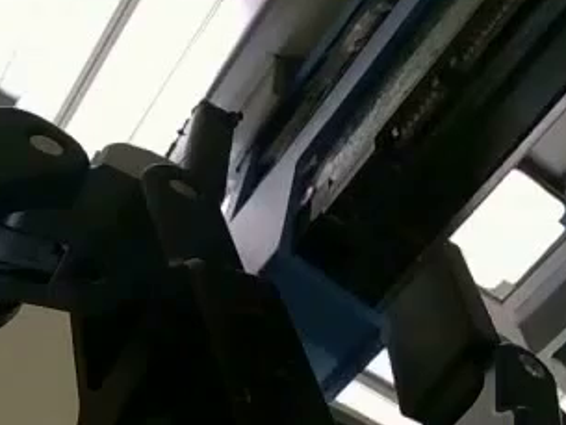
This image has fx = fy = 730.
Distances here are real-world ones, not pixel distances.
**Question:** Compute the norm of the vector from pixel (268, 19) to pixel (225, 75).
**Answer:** 2.4 cm

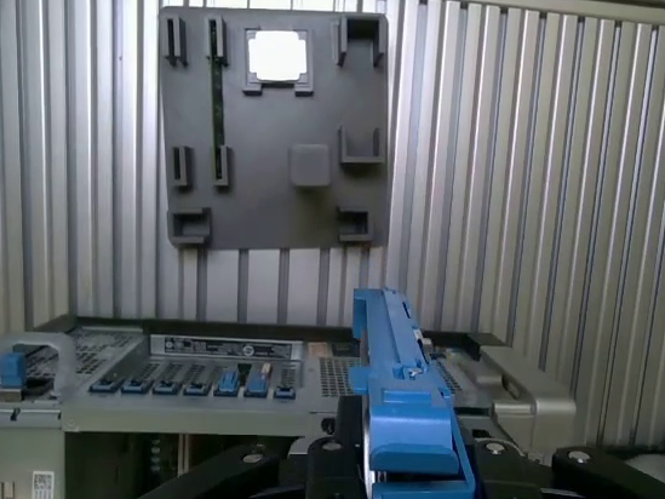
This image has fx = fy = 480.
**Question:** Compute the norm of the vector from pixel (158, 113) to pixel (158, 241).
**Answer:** 11.9 cm

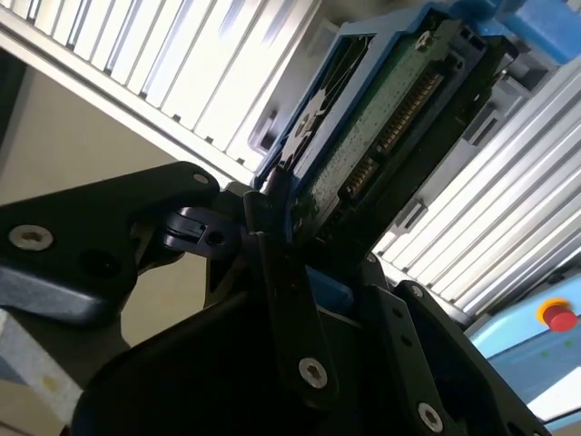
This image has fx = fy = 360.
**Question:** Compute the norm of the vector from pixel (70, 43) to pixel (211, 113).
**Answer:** 15.2 cm

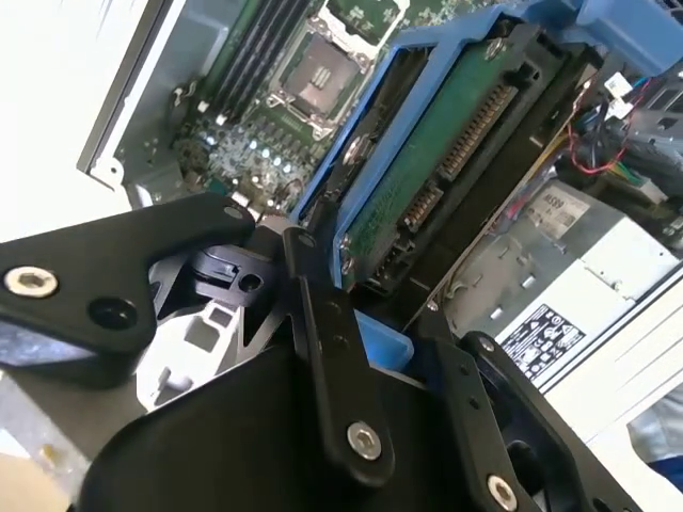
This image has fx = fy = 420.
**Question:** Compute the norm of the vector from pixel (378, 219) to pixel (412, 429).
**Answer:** 6.2 cm

